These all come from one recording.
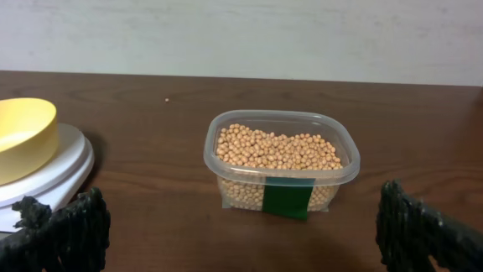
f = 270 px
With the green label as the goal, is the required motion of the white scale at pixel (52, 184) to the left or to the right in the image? right
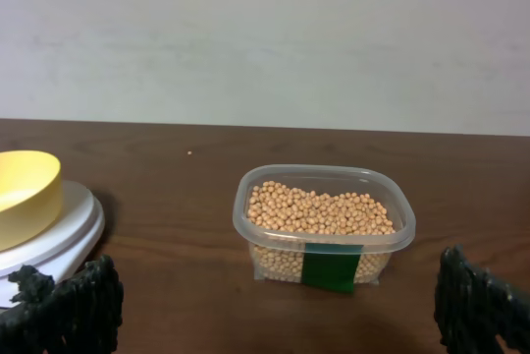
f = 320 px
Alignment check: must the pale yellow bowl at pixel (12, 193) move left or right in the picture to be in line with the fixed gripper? right
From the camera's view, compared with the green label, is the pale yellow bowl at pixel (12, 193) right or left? left
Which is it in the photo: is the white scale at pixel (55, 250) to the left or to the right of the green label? left
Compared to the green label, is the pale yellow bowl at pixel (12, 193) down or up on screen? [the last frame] up
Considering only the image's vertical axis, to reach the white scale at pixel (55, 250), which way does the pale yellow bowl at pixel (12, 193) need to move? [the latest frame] down
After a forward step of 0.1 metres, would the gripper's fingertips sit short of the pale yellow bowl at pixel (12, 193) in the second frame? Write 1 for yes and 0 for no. 1
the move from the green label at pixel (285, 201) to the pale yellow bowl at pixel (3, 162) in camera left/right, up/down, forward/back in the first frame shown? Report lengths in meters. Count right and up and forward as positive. -0.268, 0.044, -0.025
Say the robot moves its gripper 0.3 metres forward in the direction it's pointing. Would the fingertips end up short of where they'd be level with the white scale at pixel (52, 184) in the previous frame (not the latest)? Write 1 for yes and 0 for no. 0
